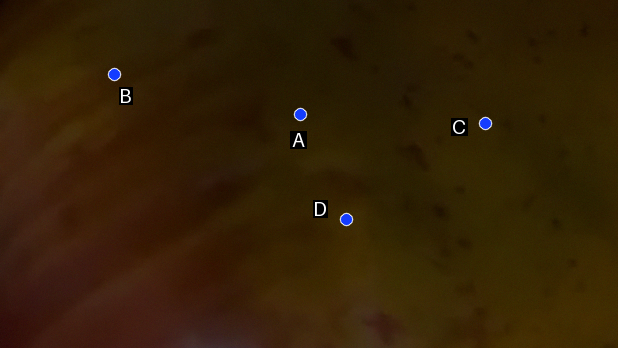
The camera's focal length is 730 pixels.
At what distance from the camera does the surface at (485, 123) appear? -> around 63 millimeters
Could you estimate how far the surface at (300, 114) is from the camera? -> around 61 millimeters
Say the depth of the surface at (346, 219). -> around 57 millimeters
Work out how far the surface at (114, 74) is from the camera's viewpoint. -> around 66 millimeters
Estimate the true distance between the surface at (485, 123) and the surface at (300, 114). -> around 16 millimeters
